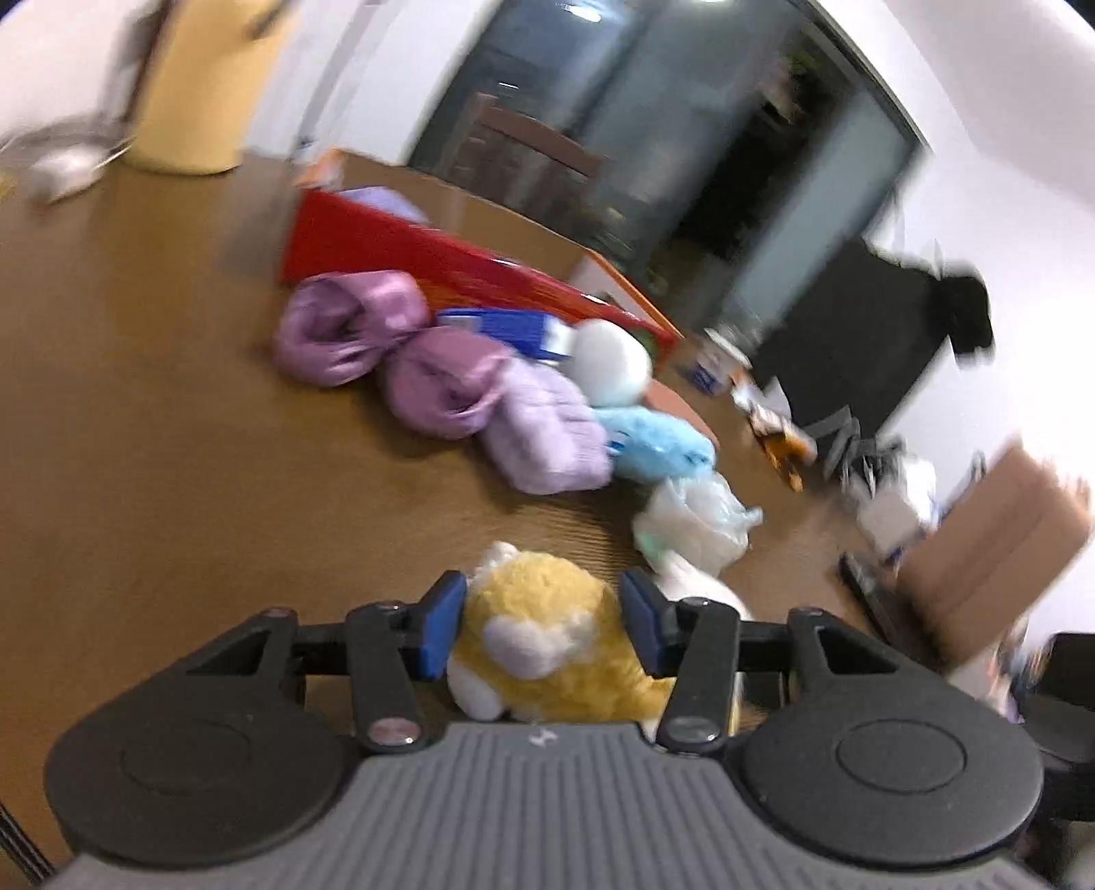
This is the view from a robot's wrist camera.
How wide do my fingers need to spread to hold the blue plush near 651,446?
In reality, the blue plush near 651,446 is 39 mm wide.
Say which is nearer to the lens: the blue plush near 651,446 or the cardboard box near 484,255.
Looking at the blue plush near 651,446 and the cardboard box near 484,255, what sits nearer the lens is the blue plush.
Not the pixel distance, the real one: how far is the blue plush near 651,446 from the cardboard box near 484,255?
From the blue plush near 651,446 to the cardboard box near 484,255 it is 179 mm.
